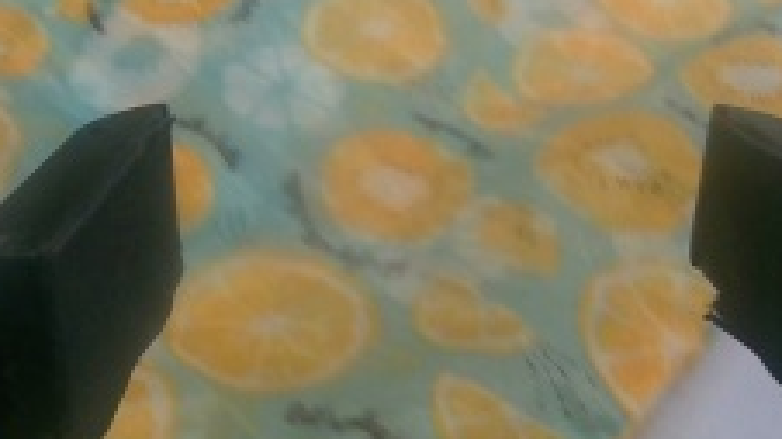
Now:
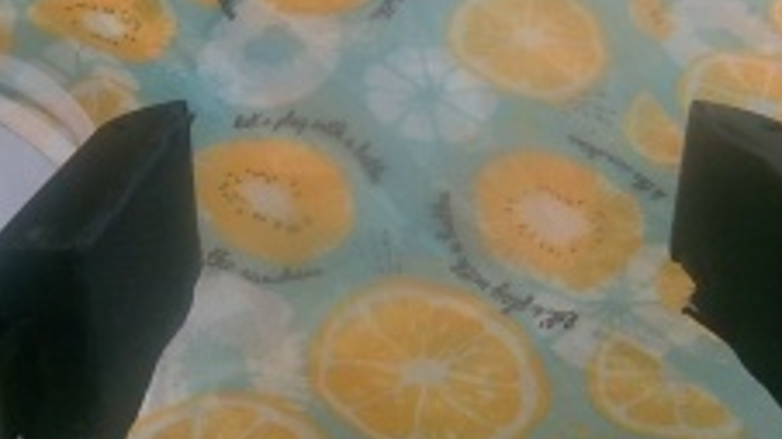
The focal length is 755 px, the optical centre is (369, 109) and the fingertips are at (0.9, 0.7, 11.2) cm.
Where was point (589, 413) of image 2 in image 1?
[410, 338]
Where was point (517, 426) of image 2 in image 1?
[345, 356]
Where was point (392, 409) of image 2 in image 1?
[237, 356]
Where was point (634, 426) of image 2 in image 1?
[445, 344]
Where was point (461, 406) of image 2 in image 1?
[299, 347]
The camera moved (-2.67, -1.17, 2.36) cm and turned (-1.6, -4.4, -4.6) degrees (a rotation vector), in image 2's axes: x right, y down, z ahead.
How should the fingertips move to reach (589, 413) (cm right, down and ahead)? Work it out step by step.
In image 1: (410, 338)
Lens distortion: small
Corrected for the turn = (410, 338) rotated by (1.6, 4.4, 4.6) degrees = (450, 321)
Shift in x = 450 - 589 = -139 px
Pixels from centre = 450 - 369 = 81 px
Depth = (focal length * move right - pixels from centre * move ahead) / shift = (755 * (-2.67) - 81 * 2.36) / (-139) = (-2015.85 - 191.16) / (-139) = -2207.01 / (-139) = 15.9 cm
Right of the camera = (x - centre x) * depth / focal length = (589 - 369) * 15.9 / 755 = 4.6 cm
Down from the camera = (y - centre y) * depth / focal length = (413 - 109) * 15.9 / 755 = 6.4 cm
Offset = (right, down, depth) - fingertips = (4.6, 6.4, 15.9) - (0.9, 0.7, 11.2) = (3.7, 5.7, 4.7) cm
Would closing now pinch that exact spot? no
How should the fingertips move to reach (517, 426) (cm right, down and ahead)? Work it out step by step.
In image 1: (345, 356)
Lens distortion: small
Corrected for the turn = (345, 356) rotated by (1.6, 4.4, 4.6) degrees = (384, 332)
Shift in x = 384 - 517 = -133 px
Pixels from centre = 384 - 369 = 15 px
Depth = (focal length * move right - pixels from centre * move ahead) / shift = (755 * (-2.67) - 15 * 2.36) / (-133) = (-2015.85 - 35.4) / (-133) = -2051.25 / (-133) = 15.4 cm
Right of the camera = (x - centre x) * depth / focal length = (517 - 369) * 15.4 / 755 = 3.0 cm
Down from the camera = (y - centre y) * depth / focal length = (426 - 109) * 15.4 / 755 = 6.5 cm
Offset = (right, down, depth) - fingertips = (3.0, 6.5, 15.4) - (0.9, 0.7, 11.2) = (2.1, 5.8, 4.2) cm
Would closing now pinch that exact spot? no
